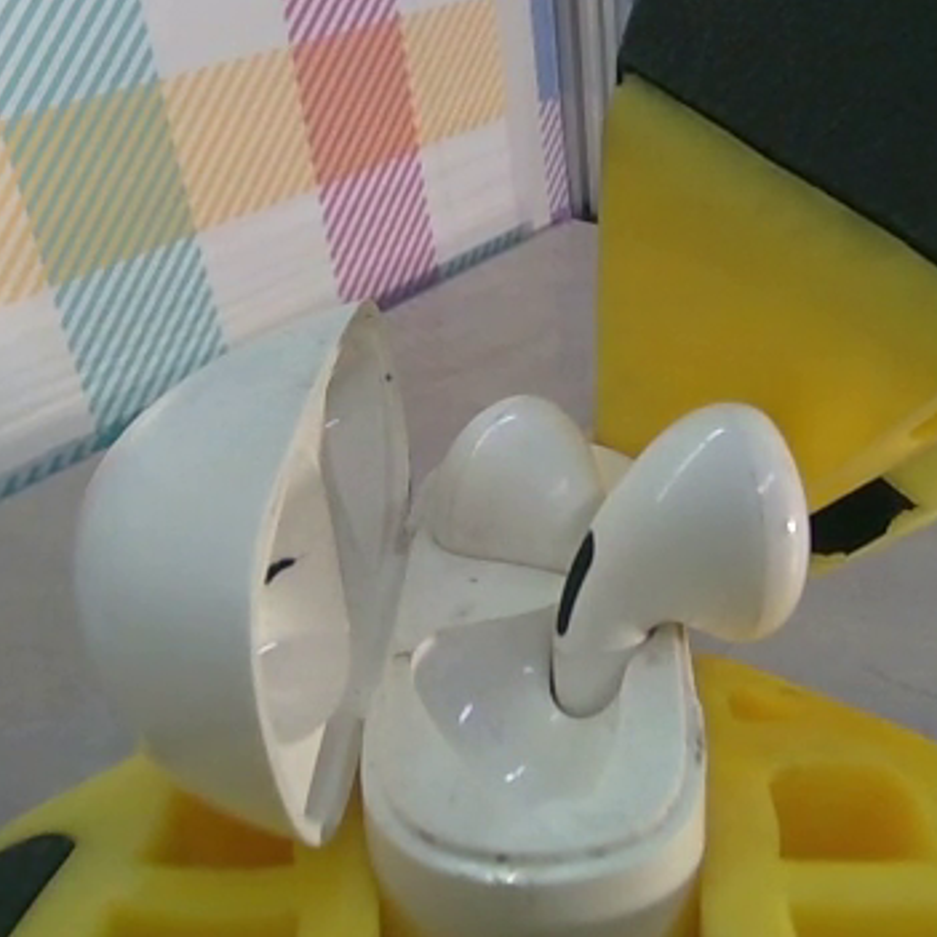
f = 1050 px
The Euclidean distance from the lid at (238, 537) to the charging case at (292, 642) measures one centimetre.
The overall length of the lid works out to three centimetres.
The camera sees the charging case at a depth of six centimetres.
